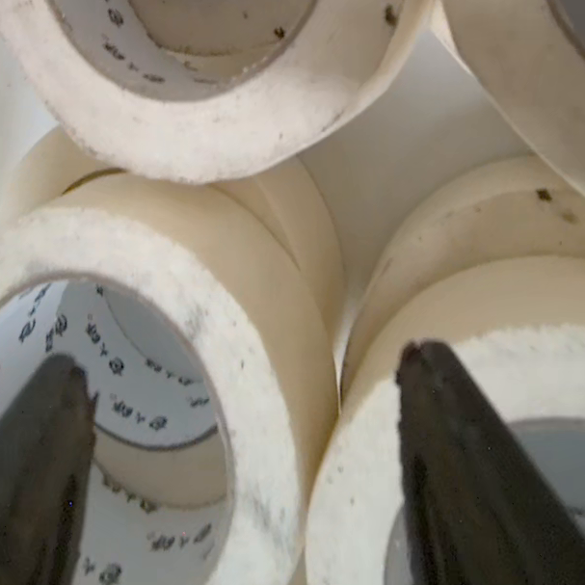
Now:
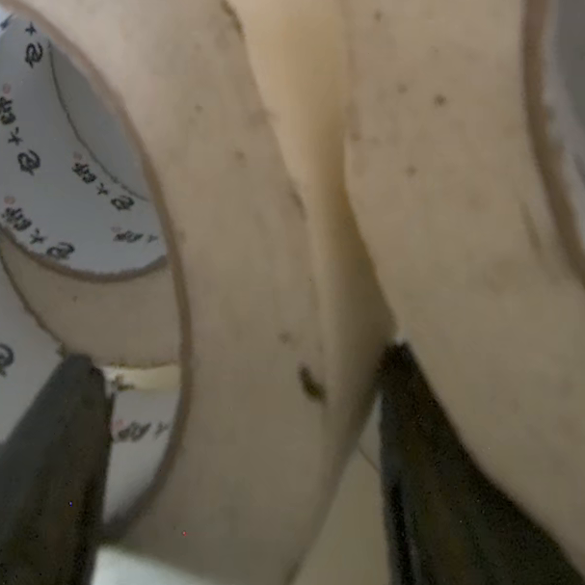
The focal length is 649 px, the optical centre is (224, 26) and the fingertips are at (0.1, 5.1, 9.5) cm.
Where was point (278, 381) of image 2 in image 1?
[373, 11]
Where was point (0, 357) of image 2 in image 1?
[116, 16]
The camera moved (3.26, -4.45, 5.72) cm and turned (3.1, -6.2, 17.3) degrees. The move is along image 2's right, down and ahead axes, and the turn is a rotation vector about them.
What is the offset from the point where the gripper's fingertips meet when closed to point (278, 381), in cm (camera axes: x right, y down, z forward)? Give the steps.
Same point in image 1: (373, 11)
Lens distortion: small
With the camera's turn undone = (373, 11) rotated by (-3.1, 6.2, -17.3) degrees = (441, -10)
Disparity in y = -10 - 381 = -391 px
Pixels from centre = -10 - 26 = -36 px
Depth = (focal length * move down - pixels from centre * move ahead) / disparity = (649 * (-4.45) - (-36) * 5.72) / (-391) = (-2888.05 - (-205.92)) / (-391) = -2682.13 / (-391) = 6.9 cm
Right of the camera: about 0.6 cm
Down from the camera: about 3.5 cm
From the fingertips = (right, down, depth) - fingertips = (0.6, 3.5, 6.9) - (0.1, 5.1, 9.5) = (0.5, -1.6, -2.6) cm
Between the fingers? no
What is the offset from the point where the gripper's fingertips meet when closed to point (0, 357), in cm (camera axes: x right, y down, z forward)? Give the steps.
Same point in image 1: (116, 16)
Lens distortion: small
With the camera's turn undone = (116, 16) rotated by (-3.1, 6.2, -17.3) degrees = (193, 72)
Disparity in y = 72 - 357 = -285 px
Pixels from centre = 72 - 26 = 46 px
Depth = (focal length * move down - pixels from centre * move ahead) / disparity = (649 * (-4.45) - 46 * 5.72) / (-285) = (-2888.05 - 263.12) / (-285) = -3151.17 / (-285) = 11.1 cm
Right of the camera: about -3.9 cm
Down from the camera: about 5.3 cm
From the fingertips = (right, down, depth) - fingertips = (-3.9, 5.3, 11.1) - (0.1, 5.1, 9.5) = (-4.0, 0.2, 1.6) cm
Between the fingers? maybe
